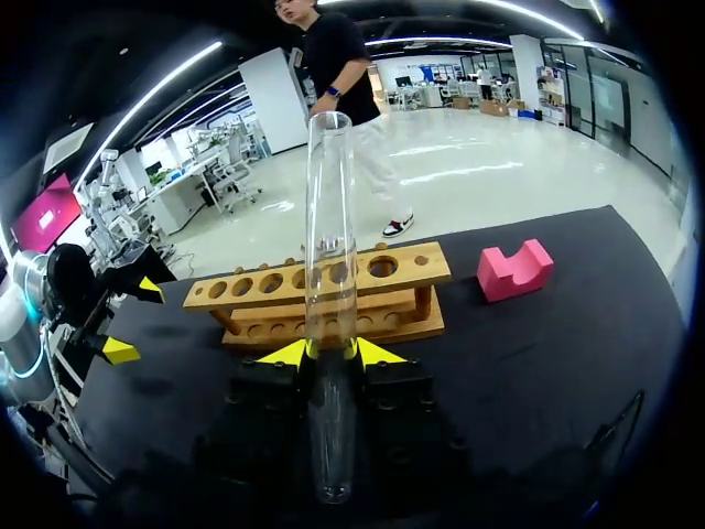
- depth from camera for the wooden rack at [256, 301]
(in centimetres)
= 17.2
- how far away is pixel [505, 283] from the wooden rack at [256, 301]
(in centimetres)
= 22.3
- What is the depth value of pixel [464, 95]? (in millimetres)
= 4310
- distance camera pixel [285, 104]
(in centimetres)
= 397.7
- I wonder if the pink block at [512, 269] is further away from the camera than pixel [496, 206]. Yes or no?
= no
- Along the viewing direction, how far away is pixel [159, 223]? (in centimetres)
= 293.3
